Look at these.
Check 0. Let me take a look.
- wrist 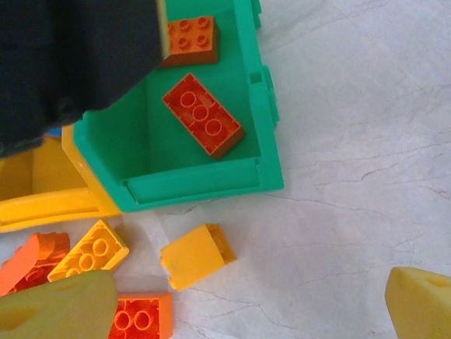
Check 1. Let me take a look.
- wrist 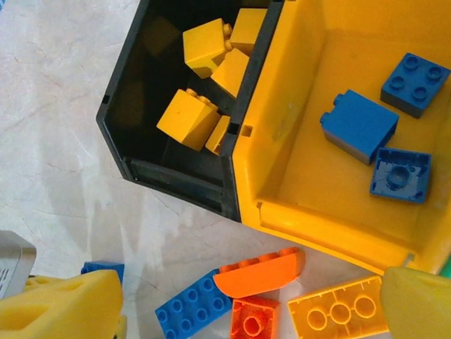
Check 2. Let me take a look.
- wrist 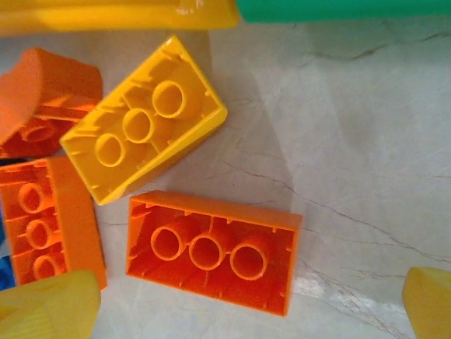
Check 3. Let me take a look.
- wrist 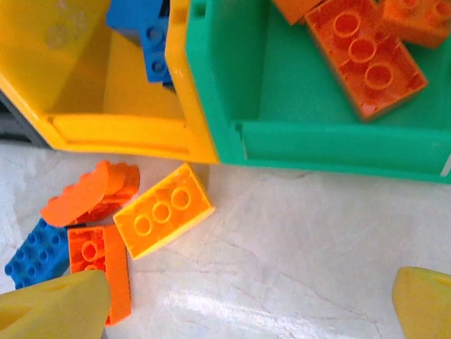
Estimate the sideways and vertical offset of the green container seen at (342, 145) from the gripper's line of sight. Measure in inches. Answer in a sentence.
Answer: 1.6 inches to the right and 0.9 inches up should do it.
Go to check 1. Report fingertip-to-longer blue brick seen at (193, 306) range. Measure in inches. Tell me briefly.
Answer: Estimated at 6.4 inches.
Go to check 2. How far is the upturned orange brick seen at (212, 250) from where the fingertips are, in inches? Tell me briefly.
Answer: The gap is 1.1 inches.
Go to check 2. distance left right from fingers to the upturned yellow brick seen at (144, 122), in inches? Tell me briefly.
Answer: 1.6 inches to the left, roughly.
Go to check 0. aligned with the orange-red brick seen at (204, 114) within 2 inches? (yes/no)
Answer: yes
